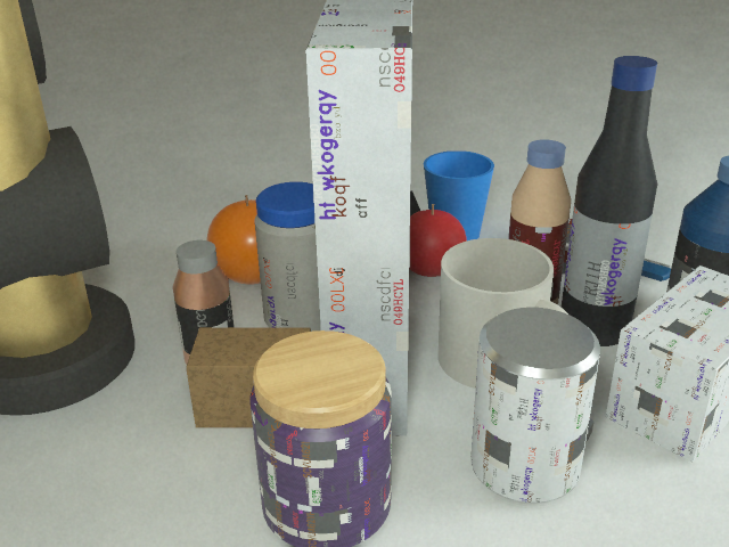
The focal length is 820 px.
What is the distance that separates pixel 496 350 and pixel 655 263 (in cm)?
35.2

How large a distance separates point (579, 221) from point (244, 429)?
0.996 ft

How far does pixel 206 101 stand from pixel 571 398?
34.82 inches

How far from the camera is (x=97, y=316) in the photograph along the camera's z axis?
26.34 inches

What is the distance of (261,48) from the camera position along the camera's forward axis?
1.47m

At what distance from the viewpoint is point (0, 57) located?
0.53 metres

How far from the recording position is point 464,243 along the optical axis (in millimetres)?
653

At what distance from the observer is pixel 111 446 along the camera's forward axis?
0.59 m

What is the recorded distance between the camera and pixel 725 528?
514 mm

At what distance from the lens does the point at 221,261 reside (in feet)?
2.43

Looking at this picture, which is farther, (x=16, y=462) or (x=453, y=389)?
(x=453, y=389)

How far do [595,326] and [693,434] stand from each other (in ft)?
0.46

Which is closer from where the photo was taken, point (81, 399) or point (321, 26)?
point (321, 26)

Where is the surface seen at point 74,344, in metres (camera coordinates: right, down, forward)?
(-0.226, 0.055, 0.635)

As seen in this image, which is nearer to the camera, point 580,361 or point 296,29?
point 580,361

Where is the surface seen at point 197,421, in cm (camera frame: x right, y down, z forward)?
(-12.2, 10.8, 59.8)

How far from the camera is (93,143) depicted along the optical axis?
42.92 inches
